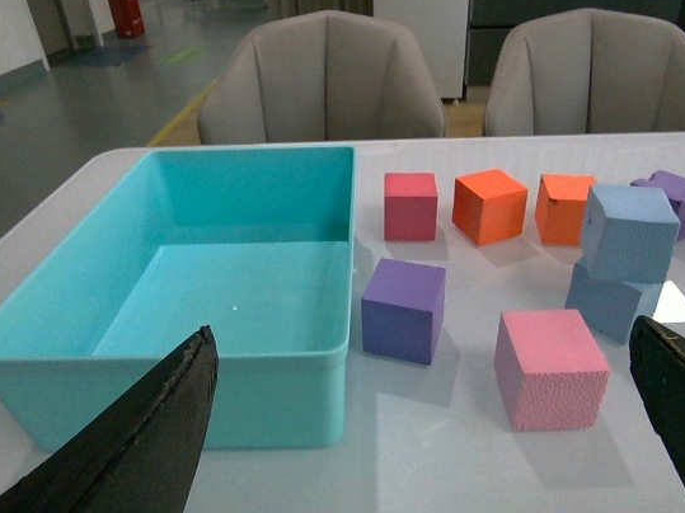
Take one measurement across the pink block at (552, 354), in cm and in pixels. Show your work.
Physical span ≈ 8.5 cm
Edge pixels: (552, 310), (552, 429)
Span in pixels = 429 - 310 = 119 px
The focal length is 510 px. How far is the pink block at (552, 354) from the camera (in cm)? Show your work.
Distance from the camera = focal length · physical span / span in pixels = 510 · 8.5 / 119 = 36.4 cm
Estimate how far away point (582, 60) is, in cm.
103.1
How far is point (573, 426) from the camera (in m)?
0.361
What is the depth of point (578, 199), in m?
0.537
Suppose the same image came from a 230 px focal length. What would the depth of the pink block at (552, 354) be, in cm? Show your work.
Distance from the camera = focal length · physical span / span in pixels = 230 · 8.5 / 119 = 16.4 cm
